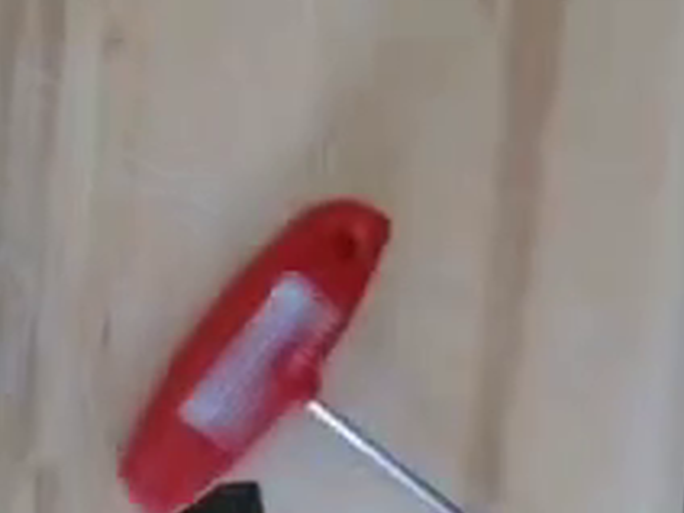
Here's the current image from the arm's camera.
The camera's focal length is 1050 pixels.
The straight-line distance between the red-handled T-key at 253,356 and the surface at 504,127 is 8.1 centimeters.
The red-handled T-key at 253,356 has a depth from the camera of 21.2 centimeters.
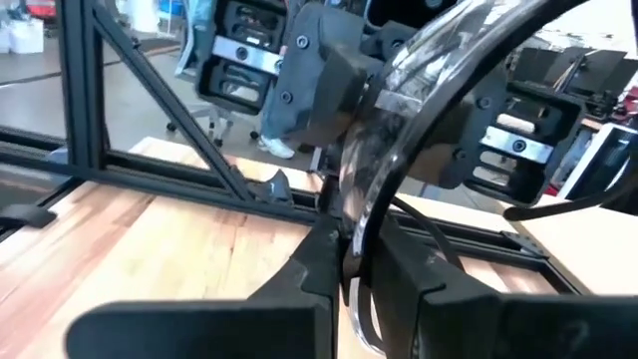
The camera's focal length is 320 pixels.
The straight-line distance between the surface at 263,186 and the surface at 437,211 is 35.6 centimeters.
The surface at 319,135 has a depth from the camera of 13.8 centimeters.
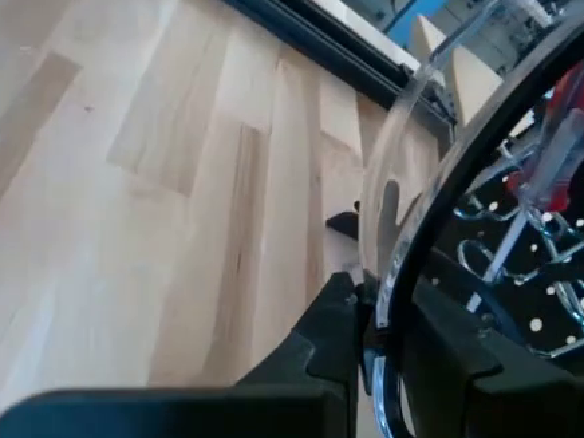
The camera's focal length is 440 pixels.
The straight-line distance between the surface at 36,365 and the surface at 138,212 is 8.1 centimeters.
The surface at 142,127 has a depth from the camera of 24.8 centimeters.
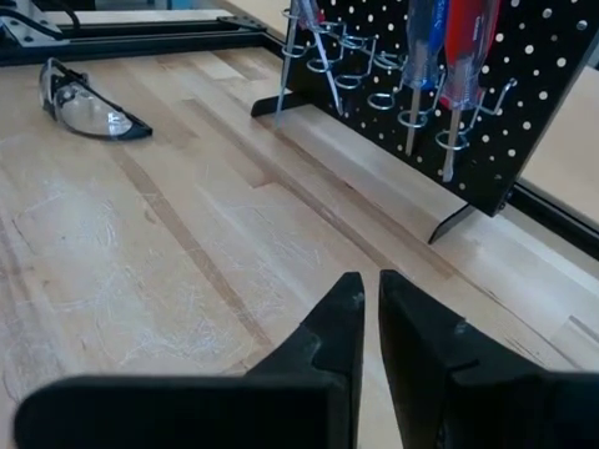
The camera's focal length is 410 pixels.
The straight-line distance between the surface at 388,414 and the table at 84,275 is 21.7 centimeters.
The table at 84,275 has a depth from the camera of 28.4 centimeters.
